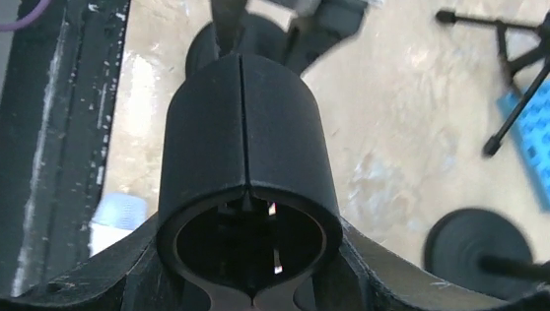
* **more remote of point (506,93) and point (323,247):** Point (506,93)
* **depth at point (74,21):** 17.0 inches
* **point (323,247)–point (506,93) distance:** 17.7 inches
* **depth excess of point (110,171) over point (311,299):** 11.6 inches
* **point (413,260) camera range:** 17.1 inches
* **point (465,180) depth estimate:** 17.8 inches
